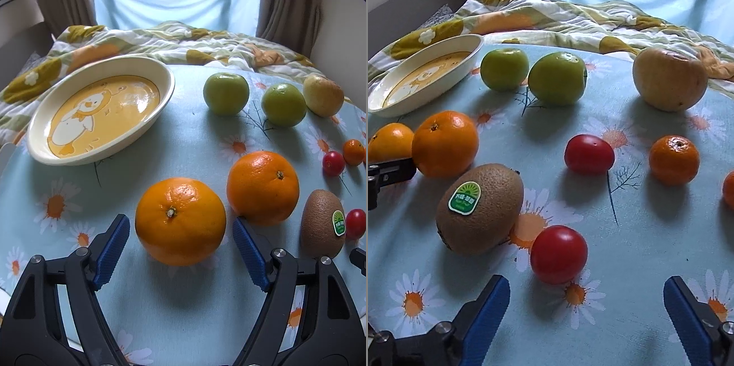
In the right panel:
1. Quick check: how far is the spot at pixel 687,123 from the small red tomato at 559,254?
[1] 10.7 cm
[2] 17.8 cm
[2] 17.8 cm
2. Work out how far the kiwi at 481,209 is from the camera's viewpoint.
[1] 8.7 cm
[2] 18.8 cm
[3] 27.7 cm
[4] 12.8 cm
[4] 12.8 cm
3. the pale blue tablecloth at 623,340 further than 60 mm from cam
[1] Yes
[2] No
[1] Yes
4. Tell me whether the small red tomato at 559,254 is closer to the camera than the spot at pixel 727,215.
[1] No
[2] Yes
[2] Yes
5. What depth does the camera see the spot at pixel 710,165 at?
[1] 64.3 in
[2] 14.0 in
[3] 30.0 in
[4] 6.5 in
[4] 6.5 in
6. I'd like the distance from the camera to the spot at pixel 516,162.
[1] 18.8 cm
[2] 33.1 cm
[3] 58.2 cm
[1] 18.8 cm
